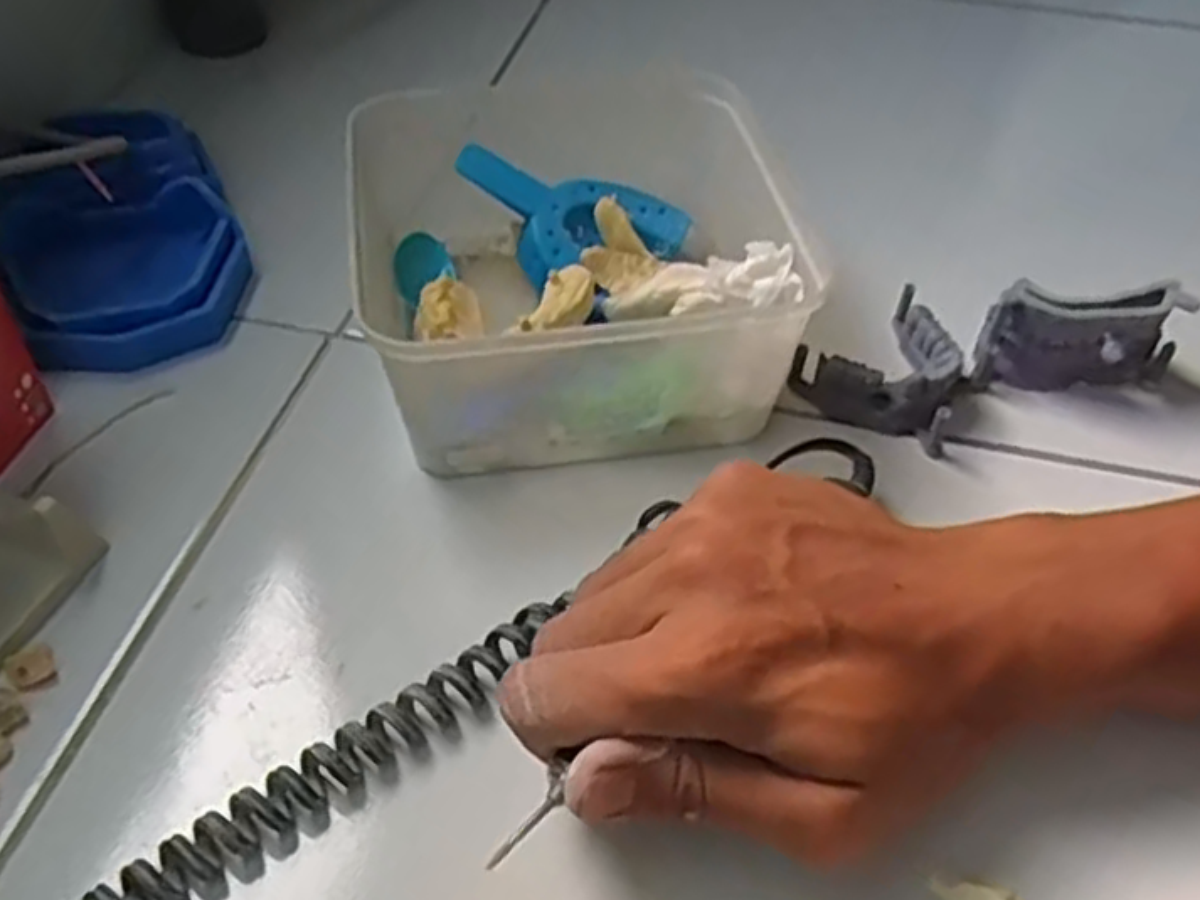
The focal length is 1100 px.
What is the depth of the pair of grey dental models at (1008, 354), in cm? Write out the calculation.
Endpoints: (789, 371), (1175, 354)
Actual size ~ 15.3 cm
Size in pixels = sqrt((1175 - 789)**2 + (371 - 354)**2) = 386 px
Distance from the camera = focal length * actual size / size in pixels = 1100 * 15.3 / 386 = 43.6 cm
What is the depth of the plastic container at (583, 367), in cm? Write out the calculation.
Endpoints: (350, 272), (827, 272)
Actual size ~ 19.1 cm
Size in pixels = 827 - 350 = 477 px
Distance from the camera = focal length * actual size / size in pixels = 1100 * 19.1 / 477 = 44.0 cm
